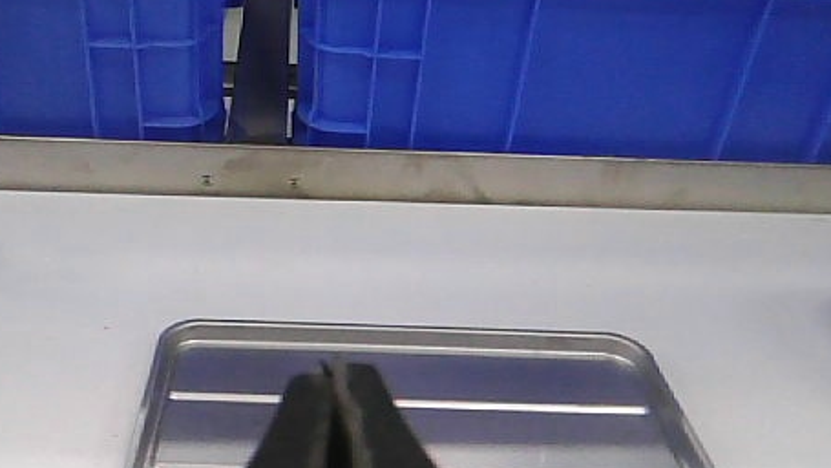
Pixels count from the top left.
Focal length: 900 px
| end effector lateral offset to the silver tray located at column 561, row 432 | right: 10.2 cm |
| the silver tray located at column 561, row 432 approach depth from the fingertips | 23.6 cm |
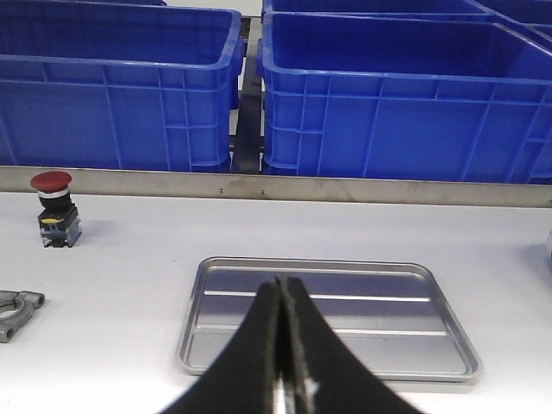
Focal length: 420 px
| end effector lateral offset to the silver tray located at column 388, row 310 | right: 10.2 cm |
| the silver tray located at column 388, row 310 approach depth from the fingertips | 23.5 cm |
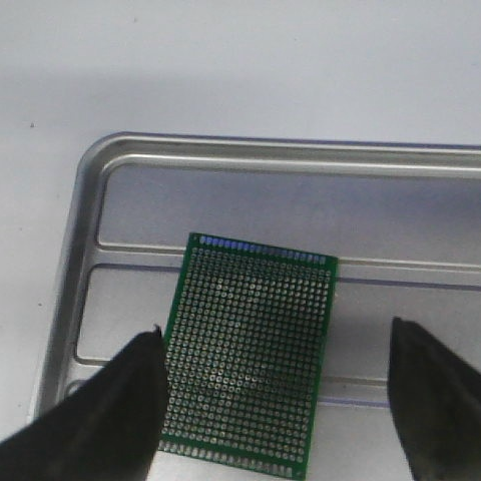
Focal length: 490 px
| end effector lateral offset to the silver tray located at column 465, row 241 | right: 7.5 cm |
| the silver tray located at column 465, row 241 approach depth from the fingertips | 8.4 cm |
